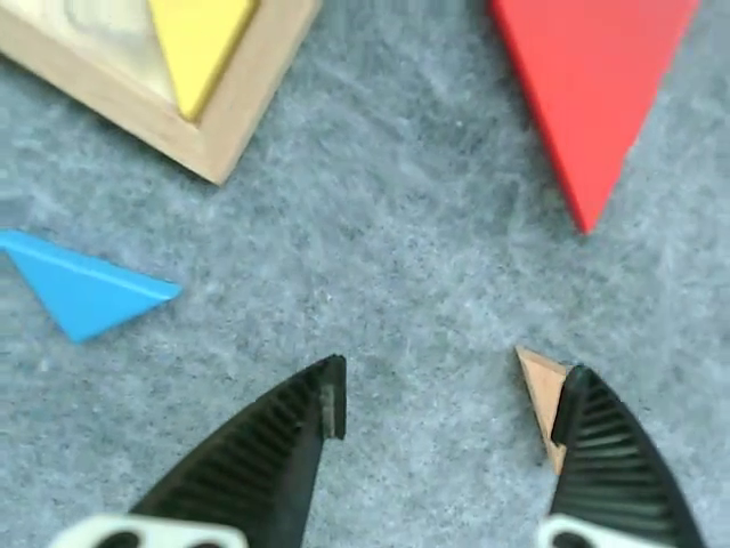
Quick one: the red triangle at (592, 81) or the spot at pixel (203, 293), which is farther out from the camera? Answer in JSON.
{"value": "spot at pixel (203, 293)"}
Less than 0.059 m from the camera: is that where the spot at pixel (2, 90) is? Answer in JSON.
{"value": false}
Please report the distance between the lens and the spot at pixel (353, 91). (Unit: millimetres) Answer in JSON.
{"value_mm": 130}
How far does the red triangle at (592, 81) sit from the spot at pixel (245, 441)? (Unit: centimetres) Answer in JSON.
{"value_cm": 11}
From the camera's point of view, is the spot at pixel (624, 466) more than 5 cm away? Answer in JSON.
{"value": true}
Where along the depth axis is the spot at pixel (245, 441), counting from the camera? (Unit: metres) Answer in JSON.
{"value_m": 0.09}
